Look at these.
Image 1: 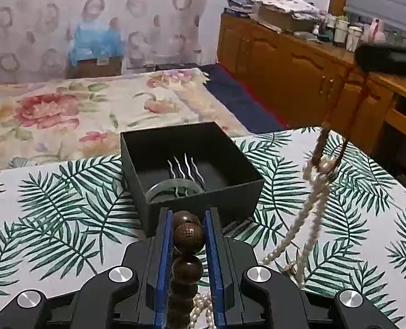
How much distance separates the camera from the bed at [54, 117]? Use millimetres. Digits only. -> 1006
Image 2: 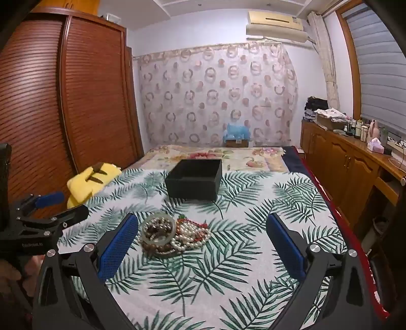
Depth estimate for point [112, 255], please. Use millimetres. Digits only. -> 66
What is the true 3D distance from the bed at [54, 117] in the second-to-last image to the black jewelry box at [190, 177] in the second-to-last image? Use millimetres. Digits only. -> 842
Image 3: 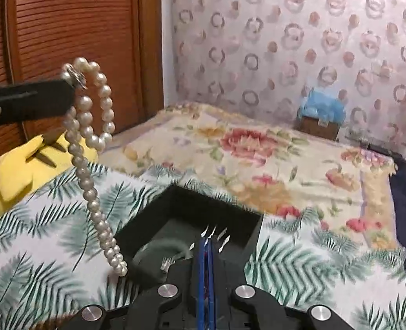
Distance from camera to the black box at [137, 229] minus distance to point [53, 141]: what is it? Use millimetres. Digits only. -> -397
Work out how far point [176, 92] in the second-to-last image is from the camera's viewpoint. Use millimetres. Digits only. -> 2041
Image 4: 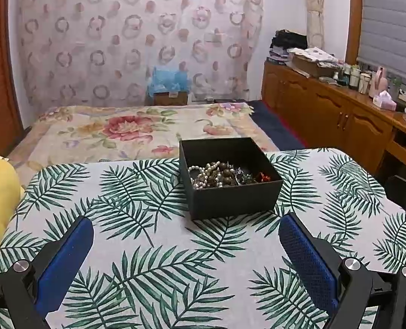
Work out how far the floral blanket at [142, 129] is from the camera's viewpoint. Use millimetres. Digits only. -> 1165
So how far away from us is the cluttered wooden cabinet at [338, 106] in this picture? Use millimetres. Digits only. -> 1381
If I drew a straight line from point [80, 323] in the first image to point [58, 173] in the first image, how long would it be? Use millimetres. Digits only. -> 337
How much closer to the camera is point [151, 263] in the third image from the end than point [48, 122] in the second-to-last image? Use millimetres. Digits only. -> 624
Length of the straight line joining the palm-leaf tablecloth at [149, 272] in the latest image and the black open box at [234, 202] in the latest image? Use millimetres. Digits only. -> 142
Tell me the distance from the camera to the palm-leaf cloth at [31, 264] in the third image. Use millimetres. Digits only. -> 254
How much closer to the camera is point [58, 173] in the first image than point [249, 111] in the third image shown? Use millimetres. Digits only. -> 1739
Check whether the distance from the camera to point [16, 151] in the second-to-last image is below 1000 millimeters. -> yes
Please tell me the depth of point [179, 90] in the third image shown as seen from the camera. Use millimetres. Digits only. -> 2335
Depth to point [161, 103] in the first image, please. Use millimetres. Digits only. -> 1201
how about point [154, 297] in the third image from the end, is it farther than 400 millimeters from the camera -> no
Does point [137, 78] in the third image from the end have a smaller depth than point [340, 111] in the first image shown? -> no
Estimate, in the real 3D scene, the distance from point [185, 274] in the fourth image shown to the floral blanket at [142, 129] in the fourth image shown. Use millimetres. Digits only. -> 1017
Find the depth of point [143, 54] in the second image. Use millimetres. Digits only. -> 1831
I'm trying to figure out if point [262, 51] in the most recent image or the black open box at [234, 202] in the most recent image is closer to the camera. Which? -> black open box at [234, 202] in the most recent image
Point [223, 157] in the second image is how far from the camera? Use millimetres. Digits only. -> 1354
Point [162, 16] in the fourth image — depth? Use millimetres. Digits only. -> 1704
